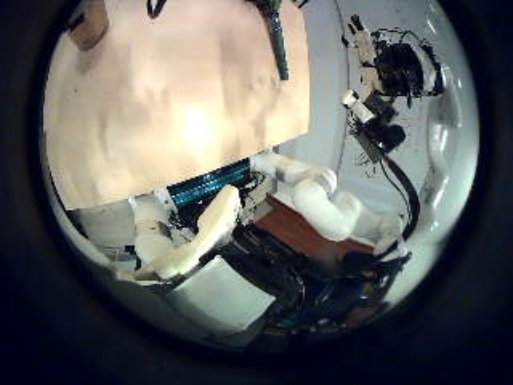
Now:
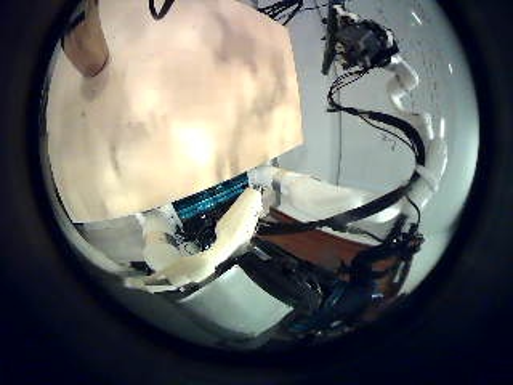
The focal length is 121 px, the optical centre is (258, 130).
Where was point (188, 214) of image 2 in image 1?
[184, 199]
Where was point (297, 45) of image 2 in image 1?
[309, 32]
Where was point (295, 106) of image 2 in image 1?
[305, 94]
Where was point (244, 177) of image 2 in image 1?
[245, 163]
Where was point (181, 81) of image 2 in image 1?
[183, 56]
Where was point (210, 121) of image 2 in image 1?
[212, 102]
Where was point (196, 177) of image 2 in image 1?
[194, 162]
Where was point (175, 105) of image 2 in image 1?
[174, 82]
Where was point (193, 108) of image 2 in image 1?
[194, 87]
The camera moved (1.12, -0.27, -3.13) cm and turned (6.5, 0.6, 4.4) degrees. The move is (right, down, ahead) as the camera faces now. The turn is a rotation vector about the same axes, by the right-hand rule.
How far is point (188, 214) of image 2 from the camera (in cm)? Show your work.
In image 1: (184, 199)
Lens distortion: too large to triangulate
Estimated depth ≈ 34.4 cm
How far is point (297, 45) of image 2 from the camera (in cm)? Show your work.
In image 1: (309, 32)
Lens distortion: too large to triangulate
Estimated depth ≈ 106.1 cm
